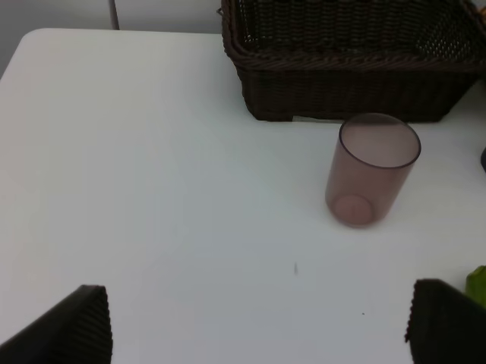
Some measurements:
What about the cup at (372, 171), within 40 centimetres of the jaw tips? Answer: yes
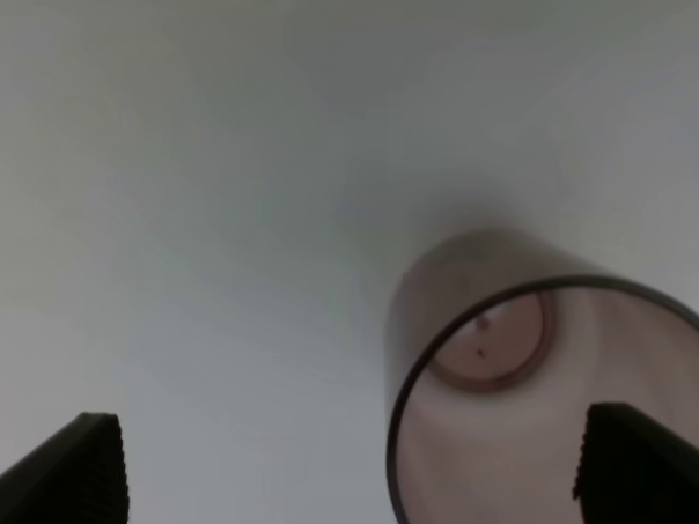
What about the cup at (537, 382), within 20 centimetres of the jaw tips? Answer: yes
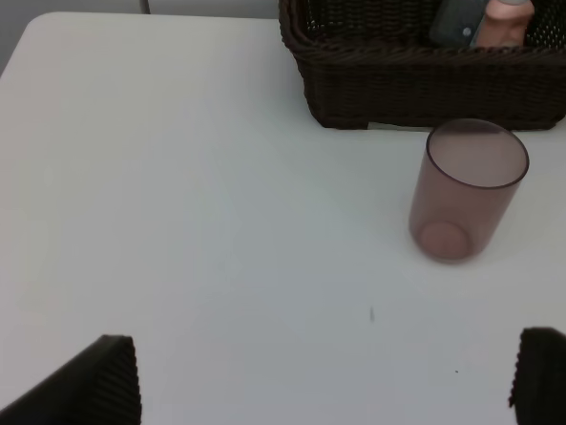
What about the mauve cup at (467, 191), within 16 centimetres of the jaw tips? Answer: no
